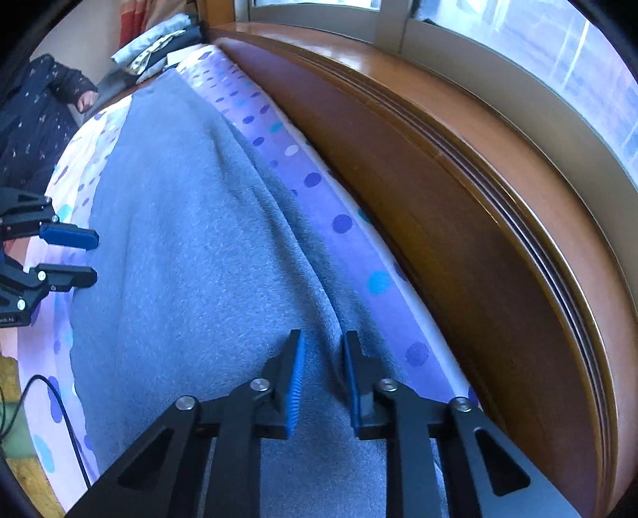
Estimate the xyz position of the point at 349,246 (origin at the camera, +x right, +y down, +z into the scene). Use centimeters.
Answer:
(1.5, -1.4, 13.0)

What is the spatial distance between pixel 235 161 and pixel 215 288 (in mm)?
100

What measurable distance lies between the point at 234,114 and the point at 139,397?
261mm

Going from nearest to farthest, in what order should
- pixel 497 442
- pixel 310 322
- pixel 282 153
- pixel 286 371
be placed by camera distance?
pixel 497 442, pixel 286 371, pixel 310 322, pixel 282 153

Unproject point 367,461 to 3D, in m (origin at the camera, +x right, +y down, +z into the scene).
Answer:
(0.022, 0.089, 0.089)

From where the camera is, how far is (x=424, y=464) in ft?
0.135

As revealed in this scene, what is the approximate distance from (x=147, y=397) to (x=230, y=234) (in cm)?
10.6

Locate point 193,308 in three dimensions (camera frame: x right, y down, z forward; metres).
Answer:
(-0.066, 0.019, 0.115)

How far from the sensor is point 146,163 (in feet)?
0.555

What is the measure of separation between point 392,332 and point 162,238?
148 millimetres

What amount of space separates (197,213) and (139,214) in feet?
0.180

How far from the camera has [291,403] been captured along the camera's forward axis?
0.069 metres

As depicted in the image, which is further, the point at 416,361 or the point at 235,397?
the point at 416,361

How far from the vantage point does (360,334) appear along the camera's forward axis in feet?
0.368

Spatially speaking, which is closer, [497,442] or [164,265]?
[497,442]

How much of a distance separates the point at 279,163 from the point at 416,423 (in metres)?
0.174

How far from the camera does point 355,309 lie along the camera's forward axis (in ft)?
0.382

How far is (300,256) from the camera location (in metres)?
0.126

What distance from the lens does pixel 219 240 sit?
134 mm

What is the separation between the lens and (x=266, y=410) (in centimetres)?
6.6

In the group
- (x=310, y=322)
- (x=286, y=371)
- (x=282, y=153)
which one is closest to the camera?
(x=286, y=371)

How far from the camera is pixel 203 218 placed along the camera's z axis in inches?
5.56
